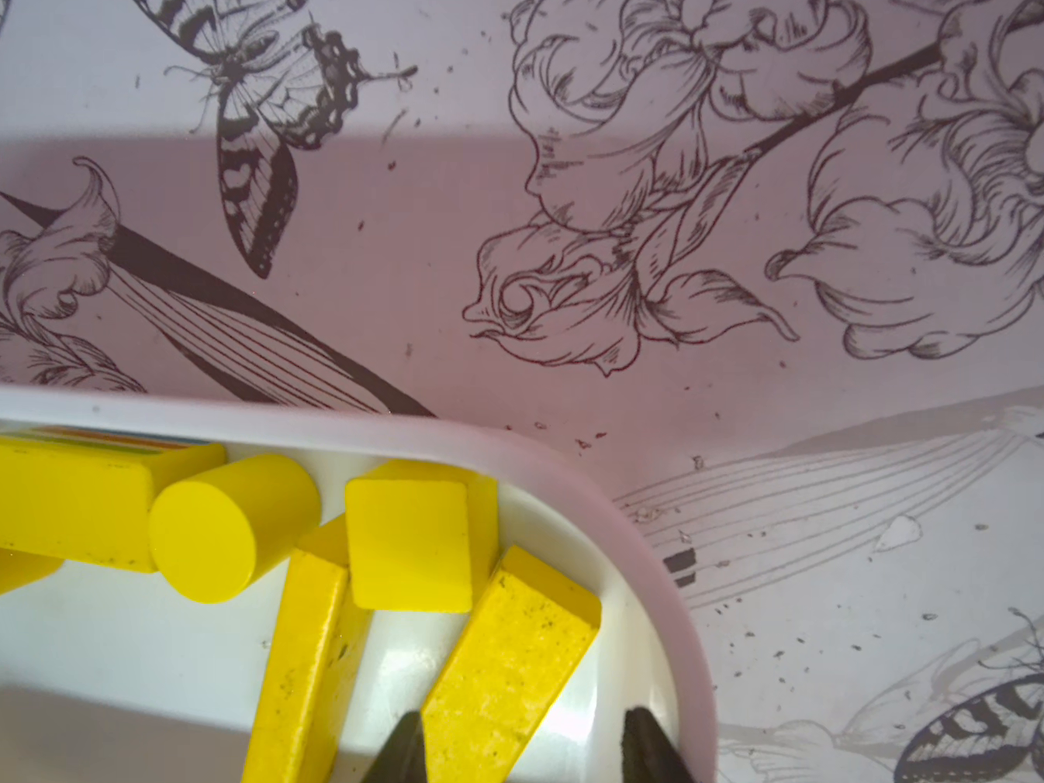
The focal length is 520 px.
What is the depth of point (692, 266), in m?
0.13
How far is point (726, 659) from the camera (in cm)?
14.8
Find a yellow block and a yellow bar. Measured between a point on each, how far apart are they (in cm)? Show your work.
Yellow block: at (534, 619), depth ≈ 13.3 cm
Yellow bar: at (323, 622), depth ≈ 13.1 cm
Offset across the image ≈ 5.3 cm
Depth offset = 13.3 - 13.1 = 0.2 cm
Straight-line distance = sqrt(offset across the image^2 + depth offset^2) = sqrt(5.3^2 + 0.2^2) = 5.3 cm
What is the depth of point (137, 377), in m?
0.16
